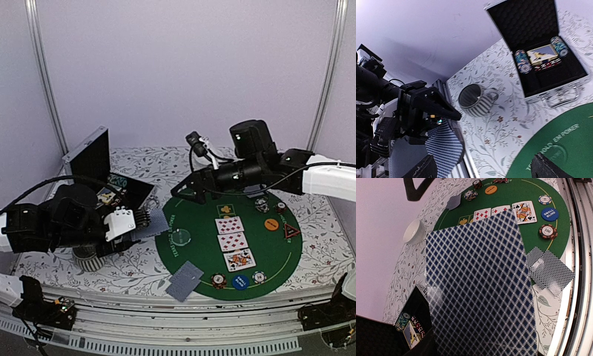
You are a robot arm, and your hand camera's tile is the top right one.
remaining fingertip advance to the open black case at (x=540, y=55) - 0.351 m
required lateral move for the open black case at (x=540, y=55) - Right
